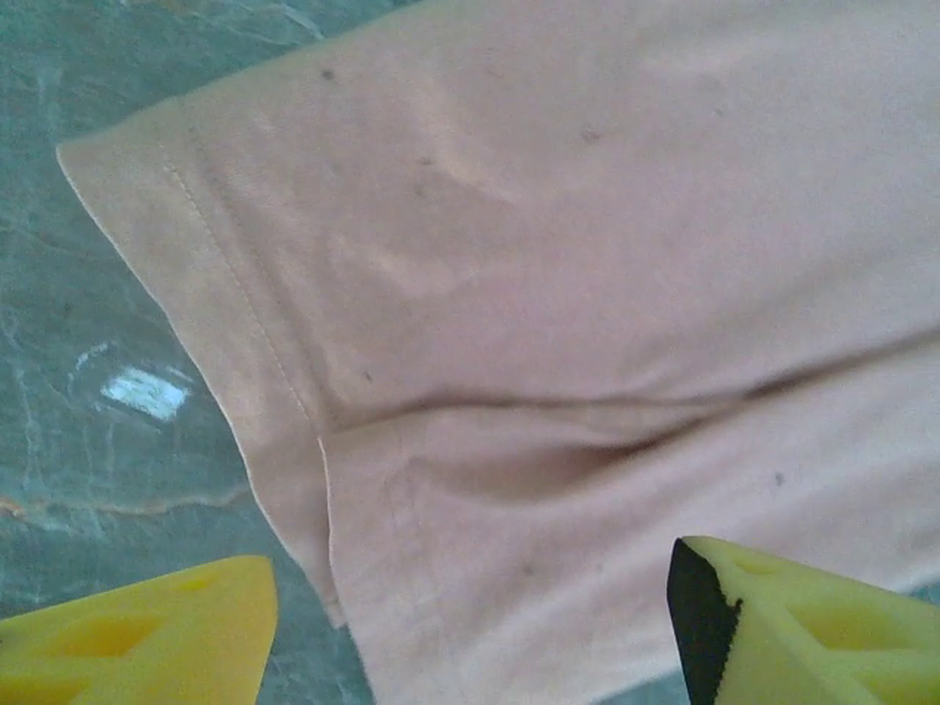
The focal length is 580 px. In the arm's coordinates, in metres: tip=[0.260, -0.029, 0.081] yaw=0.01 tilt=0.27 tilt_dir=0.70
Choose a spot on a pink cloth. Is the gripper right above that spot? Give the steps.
Pink cloth: pixel (544, 290)
Where the gripper would land: (418, 410)
Gap right in the image ≈ 0.034 m
Gap up in the image ≈ 0.033 m
Image right, in the arm's axes = (cos(yaw), sin(yaw)) = (cos(0.01), sin(0.01)) = (1.000, 0.010)
Image up, in the arm's axes = (-sin(yaw), cos(yaw)) = (-0.010, 1.000)
Move = gap right * image right + gap up * image up = 0.034 * (1.000, 0.010) + 0.033 * (-0.010, 1.000) = (0.034, 0.033) m
New position = tip + move = (0.260, -0.029) + (0.034, 0.033) = (0.294, 0.004) m
Length of the move = sqrt(0.034^2 + 0.033^2) = 0.047 m
Lined up (within 0.02 m)? 0.047 >= 0.02, so no
